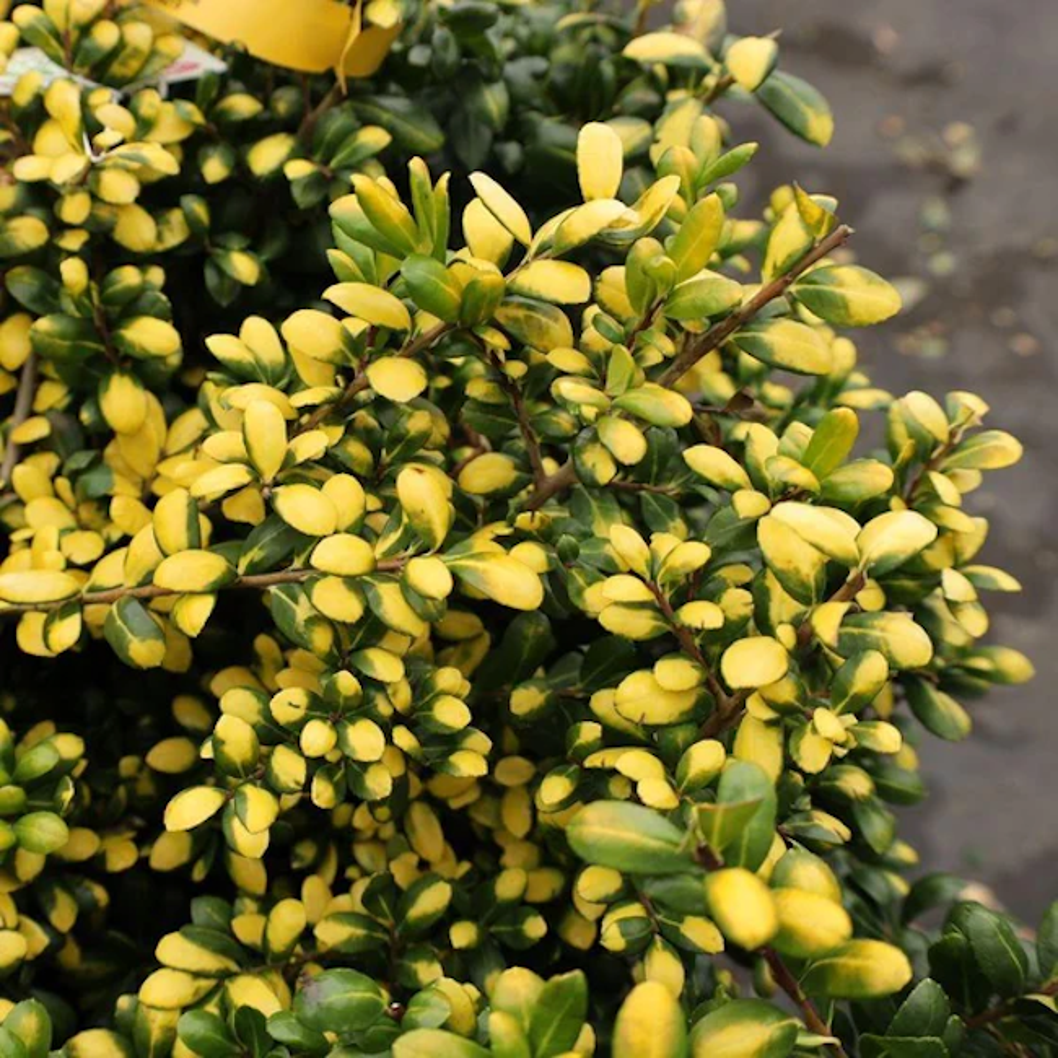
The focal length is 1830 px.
> How far does the camera sit from the point at (482, 856)? Tell me briefly.
I'd say 49.6 centimetres.
> Ranking the green leaf located at (629, 839) and the yellow leaf located at (370, 305) by distance from the camera, which comes out farther? Tell me briefly.
I think the yellow leaf.
> In this picture, how far from the camera is the brown branch located at (705, 349)? Tell me briefly.
Maybe 41.7 centimetres.
> Estimate depth: the plant tag located at (191, 65). Tell me briefly.
About 50.0 centimetres.
> is the point at (31, 116) further away than 30 centimetres from cam
yes
> Quick one: depth of the point at (124, 337)? Tell me briefly.
I'd say 47.0 centimetres.
> In this picture, how far from the camera is the point at (661, 271)? Tell me briefly.
Its depth is about 39.2 centimetres.
